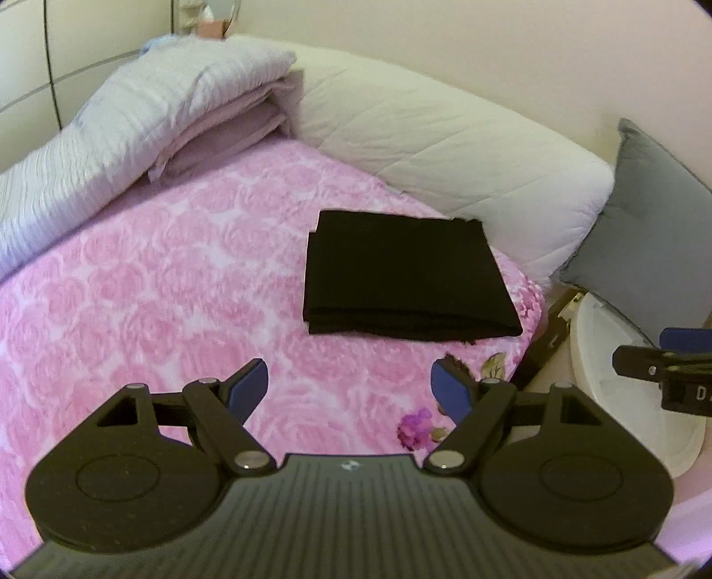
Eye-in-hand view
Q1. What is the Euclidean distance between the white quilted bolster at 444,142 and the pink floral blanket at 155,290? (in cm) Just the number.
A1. 66.8

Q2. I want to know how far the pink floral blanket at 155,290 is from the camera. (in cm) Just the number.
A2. 52.6

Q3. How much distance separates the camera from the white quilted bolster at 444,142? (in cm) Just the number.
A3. 66.3

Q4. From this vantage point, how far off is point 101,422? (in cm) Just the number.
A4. 6.5

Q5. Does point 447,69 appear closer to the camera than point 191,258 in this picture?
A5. no

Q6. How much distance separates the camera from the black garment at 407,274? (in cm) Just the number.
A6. 56.0

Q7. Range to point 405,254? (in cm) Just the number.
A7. 59.2

